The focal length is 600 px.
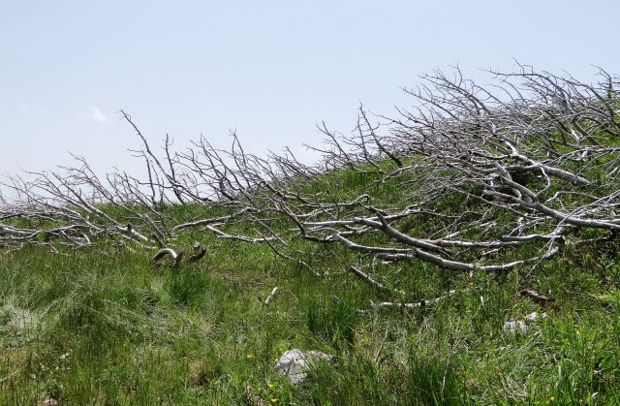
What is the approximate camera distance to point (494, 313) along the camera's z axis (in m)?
4.00

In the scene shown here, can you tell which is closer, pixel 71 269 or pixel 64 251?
pixel 71 269

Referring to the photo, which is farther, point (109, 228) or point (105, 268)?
point (109, 228)

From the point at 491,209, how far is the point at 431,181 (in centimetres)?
167

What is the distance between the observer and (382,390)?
2916mm

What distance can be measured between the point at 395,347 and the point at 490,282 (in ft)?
5.87

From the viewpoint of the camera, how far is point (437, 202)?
760cm

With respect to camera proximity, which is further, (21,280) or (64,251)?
(64,251)

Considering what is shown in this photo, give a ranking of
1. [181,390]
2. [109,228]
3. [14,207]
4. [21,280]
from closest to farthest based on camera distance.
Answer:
[181,390] → [21,280] → [109,228] → [14,207]

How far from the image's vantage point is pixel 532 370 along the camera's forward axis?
120 inches

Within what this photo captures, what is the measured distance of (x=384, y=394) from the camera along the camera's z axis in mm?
2912

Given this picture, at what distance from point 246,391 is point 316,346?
2.69 ft

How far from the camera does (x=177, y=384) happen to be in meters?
3.54

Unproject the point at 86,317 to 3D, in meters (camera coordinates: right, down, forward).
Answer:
(-1.74, 0.89, 4.69)

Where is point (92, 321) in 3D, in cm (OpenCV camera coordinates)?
(-168, 91, 466)

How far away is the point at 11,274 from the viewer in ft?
19.5

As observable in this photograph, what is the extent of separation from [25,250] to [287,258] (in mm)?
3638

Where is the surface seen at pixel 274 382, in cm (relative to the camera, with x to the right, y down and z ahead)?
(-20, 101, 341)

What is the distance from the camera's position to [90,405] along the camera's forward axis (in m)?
3.28

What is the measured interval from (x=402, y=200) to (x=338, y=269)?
6.34ft

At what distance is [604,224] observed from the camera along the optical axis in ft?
16.2

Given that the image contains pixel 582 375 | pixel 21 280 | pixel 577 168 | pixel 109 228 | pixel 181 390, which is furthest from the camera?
pixel 109 228

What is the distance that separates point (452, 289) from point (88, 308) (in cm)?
294
